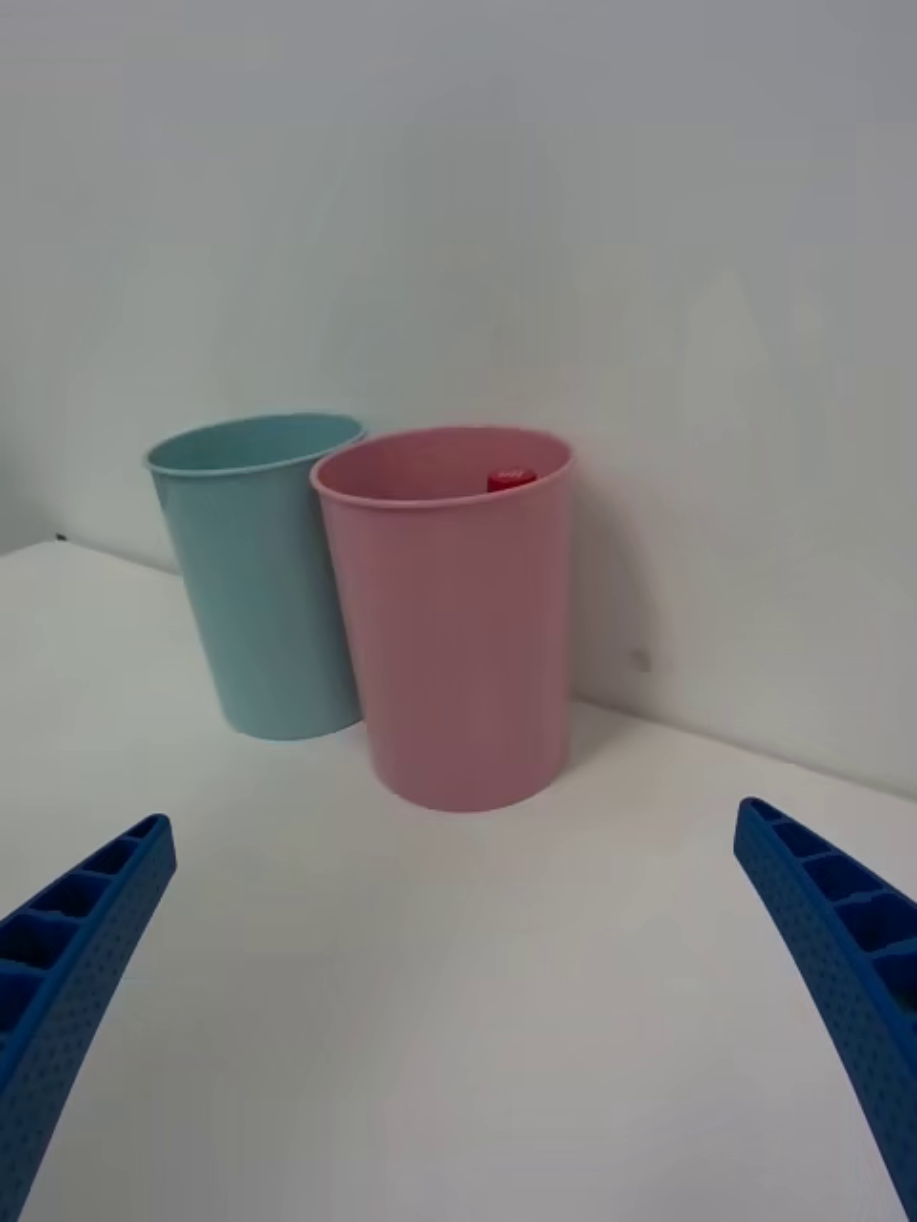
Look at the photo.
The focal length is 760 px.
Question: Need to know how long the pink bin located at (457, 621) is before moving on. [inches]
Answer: That's around 10.3 in.

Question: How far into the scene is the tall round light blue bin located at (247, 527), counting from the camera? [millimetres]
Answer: I'd estimate 500 mm.

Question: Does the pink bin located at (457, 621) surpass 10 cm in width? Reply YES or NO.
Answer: YES

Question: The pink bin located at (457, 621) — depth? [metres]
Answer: The camera is 0.435 m from the pink bin located at (457, 621).

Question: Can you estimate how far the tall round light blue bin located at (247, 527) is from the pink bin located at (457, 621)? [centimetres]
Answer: Straight line: 16.6 cm.

